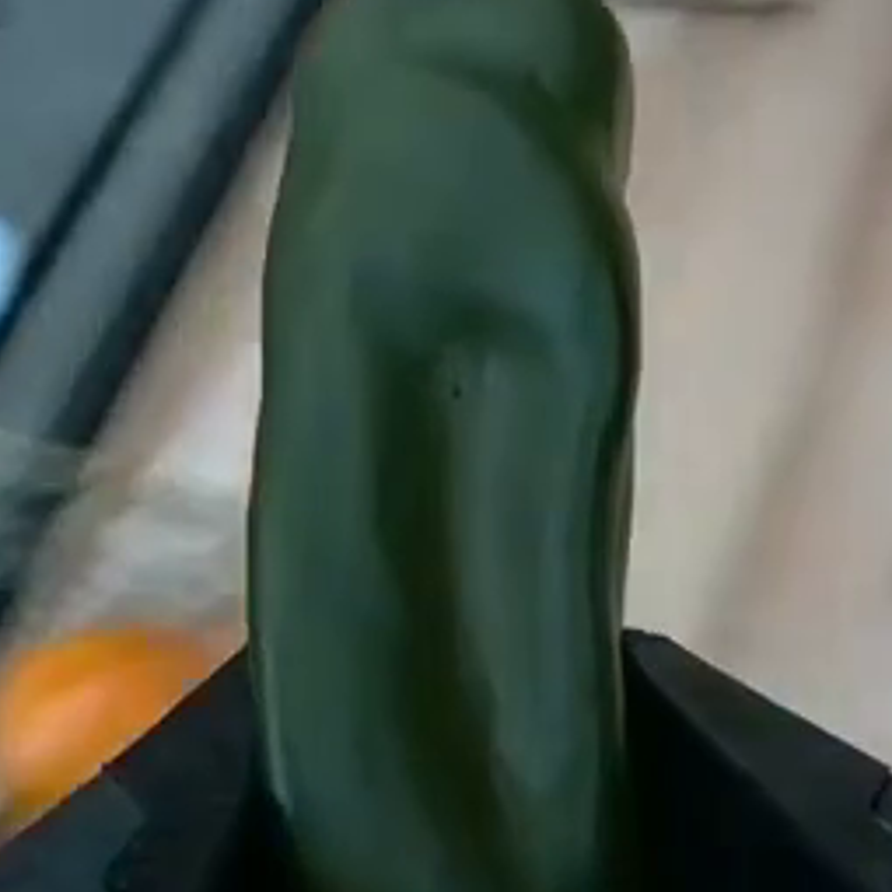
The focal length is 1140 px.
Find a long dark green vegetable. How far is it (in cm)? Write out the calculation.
Position in the image: (439, 508)
Edges: (254, 525), (628, 518)
Apparent size = √((628 − 254)² + (525 − 518)²) = 374 px
True size ≈ 2.8 cm
Distance = focal length × true size ÷ apparent size = 1140 × 2.8 ÷ 374 = 8.5 cm
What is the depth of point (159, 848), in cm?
6.5
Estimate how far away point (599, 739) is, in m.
0.08
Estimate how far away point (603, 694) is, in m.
0.08
